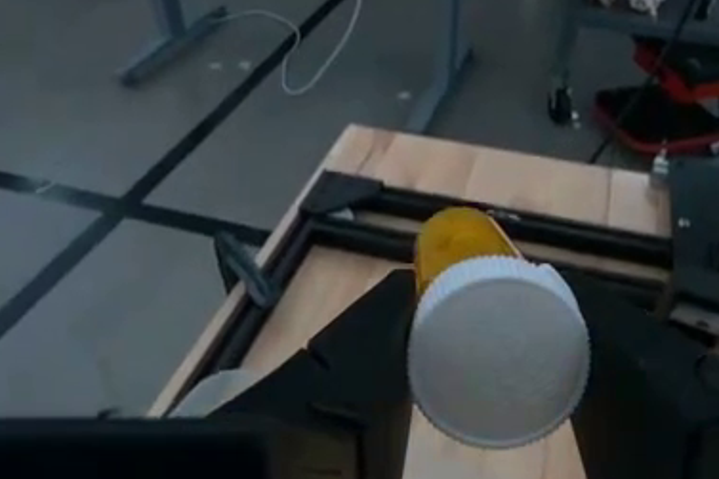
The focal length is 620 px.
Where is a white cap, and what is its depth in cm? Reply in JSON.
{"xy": [498, 346], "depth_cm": 8.4}
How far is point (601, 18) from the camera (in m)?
1.963
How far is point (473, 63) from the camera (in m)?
2.498
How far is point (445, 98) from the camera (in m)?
2.247
